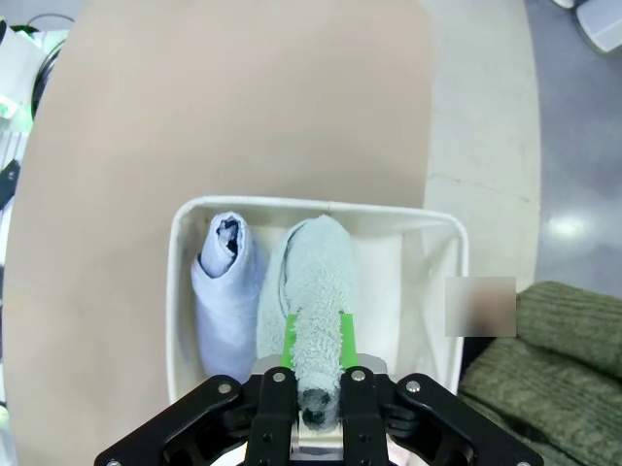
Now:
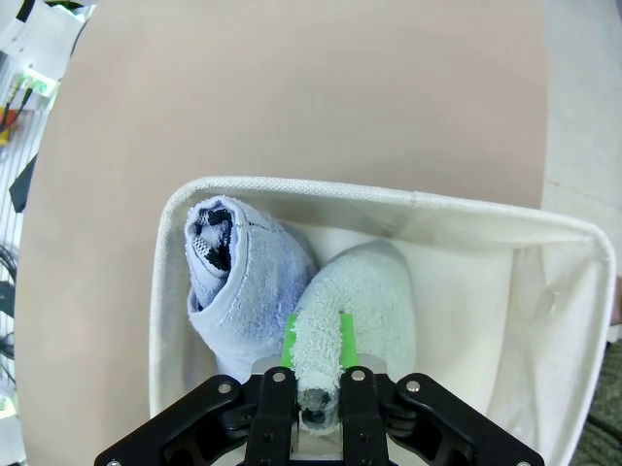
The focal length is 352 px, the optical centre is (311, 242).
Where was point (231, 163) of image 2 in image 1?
[194, 181]
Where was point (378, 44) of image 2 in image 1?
[302, 86]
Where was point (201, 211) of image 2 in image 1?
[221, 221]
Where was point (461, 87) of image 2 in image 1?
[363, 118]
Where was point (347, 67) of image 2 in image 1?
[279, 106]
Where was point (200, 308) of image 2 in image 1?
[214, 275]
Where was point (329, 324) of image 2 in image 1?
moved
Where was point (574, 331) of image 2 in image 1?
[446, 284]
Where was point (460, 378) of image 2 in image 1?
[373, 328]
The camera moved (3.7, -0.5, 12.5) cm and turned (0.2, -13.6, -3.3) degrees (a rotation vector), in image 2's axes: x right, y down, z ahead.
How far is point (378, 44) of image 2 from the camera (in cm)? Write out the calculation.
Match in image 1: (302, 86)
Lens distortion: too large to triangulate
Depth ≈ 32.2 cm
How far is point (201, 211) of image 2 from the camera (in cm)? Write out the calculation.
Match in image 1: (221, 221)
Lens distortion: small
Corrected for the turn = (221, 221) rotated by (-0.2, 13.6, 3.3) degrees = (308, 220)
Shift in x = 308 - 201 = 107 px
Pixels from centre = 308 - 311 = -3 px
Depth = (focal length × move right - pixels from centre × move ahead) / shift = (352 × 3.7 - (-3) × 12.5) / 107 = (1302.4 - (-37.5)) / 107 = 1339.9 / 107 = 12.5 cm
